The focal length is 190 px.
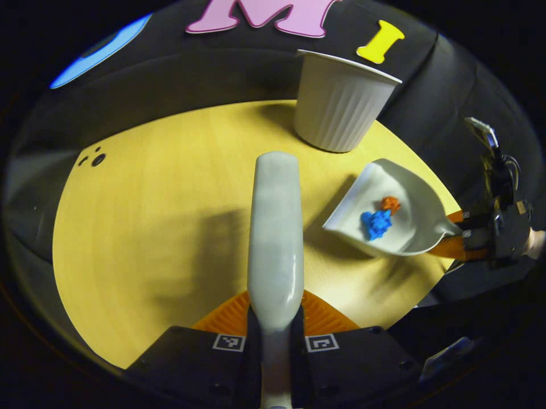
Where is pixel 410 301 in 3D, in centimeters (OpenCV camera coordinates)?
(21.2, 16.8, 18.0)

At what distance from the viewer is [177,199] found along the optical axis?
0.233 metres

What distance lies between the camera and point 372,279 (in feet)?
0.655

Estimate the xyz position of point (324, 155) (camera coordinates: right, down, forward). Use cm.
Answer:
(9.7, -10.4, 32.2)

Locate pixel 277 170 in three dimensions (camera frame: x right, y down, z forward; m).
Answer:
(0.004, -0.030, 0.138)

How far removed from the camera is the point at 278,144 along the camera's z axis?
1.059ft

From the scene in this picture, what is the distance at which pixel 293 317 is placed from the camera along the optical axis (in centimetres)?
9.1

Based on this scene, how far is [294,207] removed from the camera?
125 mm

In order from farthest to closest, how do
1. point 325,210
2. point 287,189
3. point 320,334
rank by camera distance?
point 325,210 → point 287,189 → point 320,334

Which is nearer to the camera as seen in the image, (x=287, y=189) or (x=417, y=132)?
(x=287, y=189)

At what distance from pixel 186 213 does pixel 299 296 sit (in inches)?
7.44

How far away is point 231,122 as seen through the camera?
0.355 meters

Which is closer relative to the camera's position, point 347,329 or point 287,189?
point 347,329

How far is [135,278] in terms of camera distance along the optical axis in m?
0.162

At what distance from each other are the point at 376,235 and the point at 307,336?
202 millimetres

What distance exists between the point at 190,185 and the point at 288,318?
0.770 ft

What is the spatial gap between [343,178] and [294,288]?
0.249 metres

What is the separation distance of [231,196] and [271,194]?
0.132m

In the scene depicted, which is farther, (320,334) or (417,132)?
(417,132)

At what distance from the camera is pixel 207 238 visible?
0.685ft

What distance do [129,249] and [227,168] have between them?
201 mm

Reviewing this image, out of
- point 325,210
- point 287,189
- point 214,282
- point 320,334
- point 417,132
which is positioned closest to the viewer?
point 320,334

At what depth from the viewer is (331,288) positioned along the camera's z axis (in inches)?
7.50
